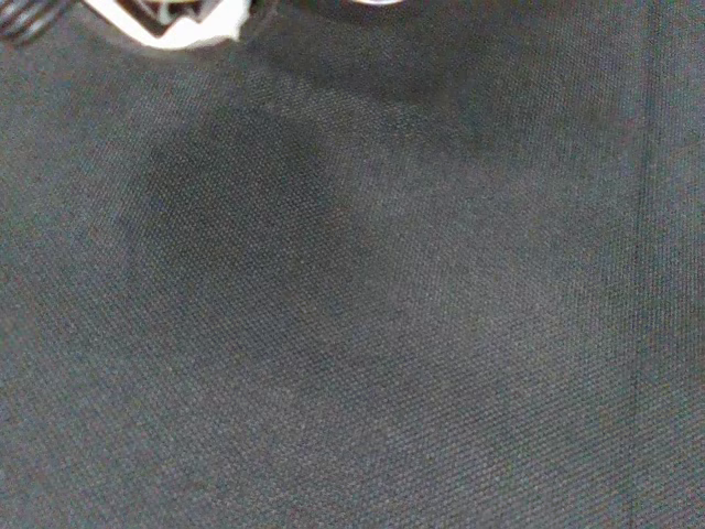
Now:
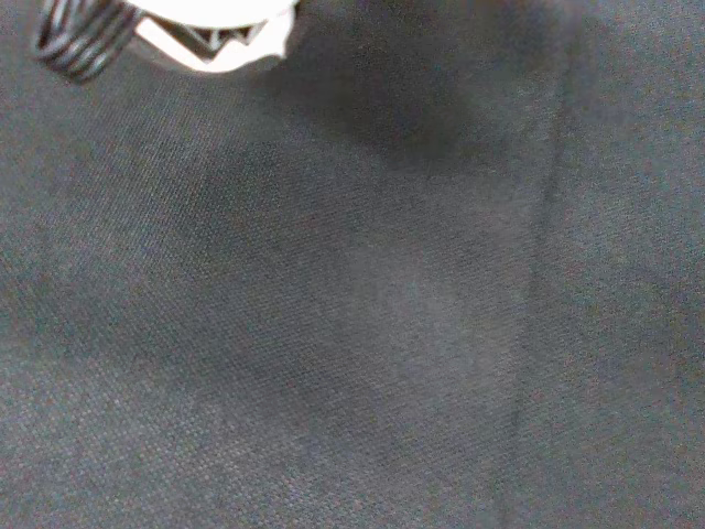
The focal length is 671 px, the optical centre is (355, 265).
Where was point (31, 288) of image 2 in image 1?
[117, 286]
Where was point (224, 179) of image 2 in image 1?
[302, 167]
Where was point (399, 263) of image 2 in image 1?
[491, 244]
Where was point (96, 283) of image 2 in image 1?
[182, 279]
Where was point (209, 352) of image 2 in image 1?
[302, 344]
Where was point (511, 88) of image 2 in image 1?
[593, 57]
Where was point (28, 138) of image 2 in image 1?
[103, 136]
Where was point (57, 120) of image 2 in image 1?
[131, 117]
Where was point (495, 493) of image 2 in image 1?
[619, 483]
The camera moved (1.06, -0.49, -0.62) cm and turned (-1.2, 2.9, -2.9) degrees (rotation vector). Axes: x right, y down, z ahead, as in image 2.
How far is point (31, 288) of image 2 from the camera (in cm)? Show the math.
Same point in image 1: (117, 286)
Lens distortion: small
With the camera's turn undone = (117, 286) rotated by (1.2, -2.9, 2.9) degrees = (78, 259)
Disparity in x = 78 − 31 = 47 px
Pixels from centre = 78 − 355 = -277 px
Depth = (focal length × move right − pixels from centre × move ahead) ÷ disparity = (671 × 1.06 − (-277) × (-0.62)) ÷ 47 = (711.26 − 171.74) ÷ 47 = 539.52 ÷ 47 = 11.5 cm
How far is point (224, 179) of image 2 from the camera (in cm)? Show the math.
Same point in image 1: (302, 167)
Lens distortion: small
With the camera's turn undone = (302, 167) rotated by (1.2, -2.9, 2.9) degrees = (273, 149)
Disparity in x = 273 − 224 = 49 px
Pixels from centre = 273 − 355 = -82 px
Depth = (focal length × move right − pixels from centre × move ahead) ÷ disparity = (671 × 1.06 − (-82) × (-0.62)) ÷ 49 = (711.26 − 50.84) ÷ 49 = 660.42 ÷ 49 = 13.5 cm
